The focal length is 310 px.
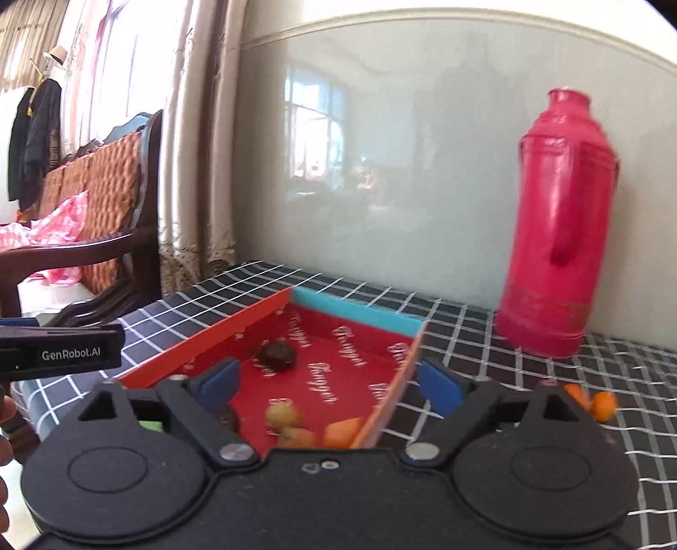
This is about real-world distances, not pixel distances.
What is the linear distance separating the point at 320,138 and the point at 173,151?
31.3 cm

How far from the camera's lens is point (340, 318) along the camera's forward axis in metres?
0.354

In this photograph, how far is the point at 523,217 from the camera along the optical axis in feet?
1.150

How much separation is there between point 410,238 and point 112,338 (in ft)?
1.628

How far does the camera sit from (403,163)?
512 mm

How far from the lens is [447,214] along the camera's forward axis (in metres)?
0.501

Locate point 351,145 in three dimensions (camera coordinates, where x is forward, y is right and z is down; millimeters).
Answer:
(547, 37, -265)

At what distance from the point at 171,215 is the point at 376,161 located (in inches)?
17.08

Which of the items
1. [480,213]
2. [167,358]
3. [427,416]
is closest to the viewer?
[167,358]

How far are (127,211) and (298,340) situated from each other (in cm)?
63.1

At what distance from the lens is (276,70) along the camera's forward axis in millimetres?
570

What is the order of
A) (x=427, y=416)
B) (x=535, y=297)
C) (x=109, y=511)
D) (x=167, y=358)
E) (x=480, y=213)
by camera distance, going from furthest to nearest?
(x=480, y=213)
(x=535, y=297)
(x=427, y=416)
(x=167, y=358)
(x=109, y=511)

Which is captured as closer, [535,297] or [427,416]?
[427,416]

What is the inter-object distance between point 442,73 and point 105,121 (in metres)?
1.585

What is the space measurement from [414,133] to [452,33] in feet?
0.720

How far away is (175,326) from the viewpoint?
37.9cm

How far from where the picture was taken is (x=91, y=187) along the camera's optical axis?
80.4 cm

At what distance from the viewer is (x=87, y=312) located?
1.925 ft

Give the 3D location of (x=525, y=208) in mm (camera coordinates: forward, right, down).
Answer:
(345, 252, -103)

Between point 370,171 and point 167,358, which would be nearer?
point 167,358

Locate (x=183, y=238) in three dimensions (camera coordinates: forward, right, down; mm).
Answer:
(602, -310, -102)

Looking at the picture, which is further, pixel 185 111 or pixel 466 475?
pixel 185 111

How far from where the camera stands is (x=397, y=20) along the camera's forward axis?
16.73 inches
